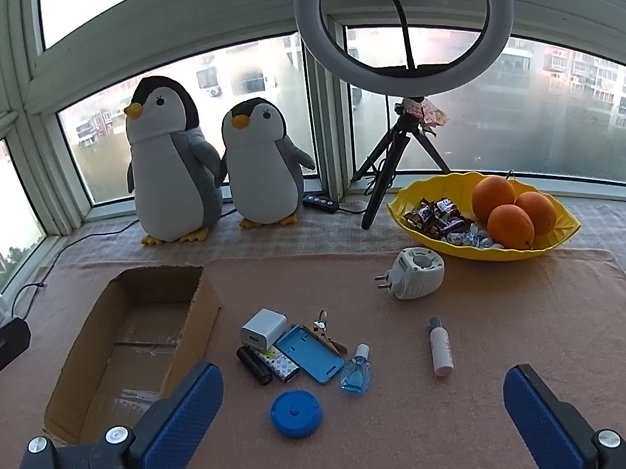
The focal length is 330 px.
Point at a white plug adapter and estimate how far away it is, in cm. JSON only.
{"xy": [414, 273], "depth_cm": 37.9}
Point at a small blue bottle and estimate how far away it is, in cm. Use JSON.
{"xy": [356, 371], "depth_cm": 33.2}
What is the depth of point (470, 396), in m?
0.31
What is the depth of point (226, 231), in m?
0.56
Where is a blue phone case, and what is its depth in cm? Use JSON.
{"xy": [311, 352], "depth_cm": 35.7}
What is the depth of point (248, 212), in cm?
53.5
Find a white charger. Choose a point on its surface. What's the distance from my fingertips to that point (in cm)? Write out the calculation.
Where the fingertips would meet: pixel (365, 360), depth ≈ 12.9 cm
White charger: pixel (264, 327), depth ≈ 35.2 cm
Forward = object depth − fingertip depth = 35.2 − 12.9 = 22.3 cm
Right of the fingertips ≈ -10.9 cm
Down from the fingertips ≈ 2.9 cm
Total distance = √(forward² + right² + down²) = √(22.3² + (-10.9)² + 2.9²) = 25.0 cm
